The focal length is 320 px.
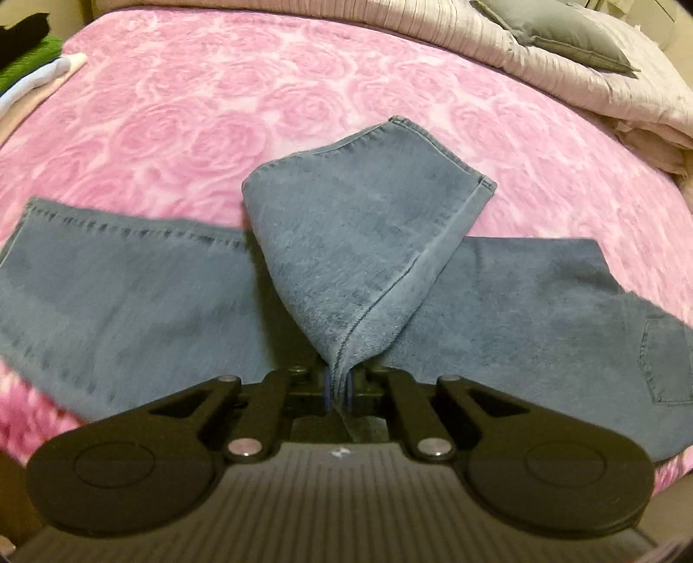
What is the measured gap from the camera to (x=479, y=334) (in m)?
0.23

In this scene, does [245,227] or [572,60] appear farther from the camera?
[572,60]

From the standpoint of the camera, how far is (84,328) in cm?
18.6

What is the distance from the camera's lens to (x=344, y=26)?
502mm

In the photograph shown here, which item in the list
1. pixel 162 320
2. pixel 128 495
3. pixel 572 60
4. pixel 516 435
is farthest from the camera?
pixel 572 60

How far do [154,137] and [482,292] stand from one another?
0.38m

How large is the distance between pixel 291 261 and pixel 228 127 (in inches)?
9.06

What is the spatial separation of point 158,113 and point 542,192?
1.707 feet

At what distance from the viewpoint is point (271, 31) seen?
455 millimetres

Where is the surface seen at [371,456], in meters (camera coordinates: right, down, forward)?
(0.006, 0.036, 0.061)

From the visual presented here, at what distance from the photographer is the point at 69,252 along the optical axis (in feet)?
0.69

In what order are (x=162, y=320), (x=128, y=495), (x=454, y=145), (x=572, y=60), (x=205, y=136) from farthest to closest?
(x=572, y=60) > (x=454, y=145) > (x=205, y=136) > (x=162, y=320) > (x=128, y=495)

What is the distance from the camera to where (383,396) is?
0.320 ft

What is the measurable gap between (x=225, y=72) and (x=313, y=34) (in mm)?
214

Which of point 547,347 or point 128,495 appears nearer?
point 128,495

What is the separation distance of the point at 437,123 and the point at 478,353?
318 mm

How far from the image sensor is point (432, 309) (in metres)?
0.24

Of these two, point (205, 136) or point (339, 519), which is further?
point (205, 136)

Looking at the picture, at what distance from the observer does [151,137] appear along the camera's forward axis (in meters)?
0.30

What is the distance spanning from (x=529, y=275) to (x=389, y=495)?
0.28 m

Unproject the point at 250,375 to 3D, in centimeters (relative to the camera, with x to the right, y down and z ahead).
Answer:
(-6.2, 5.9, 20.2)

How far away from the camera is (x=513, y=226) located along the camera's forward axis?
0.33 meters

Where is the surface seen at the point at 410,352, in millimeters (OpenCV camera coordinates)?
(45, 46, 218)
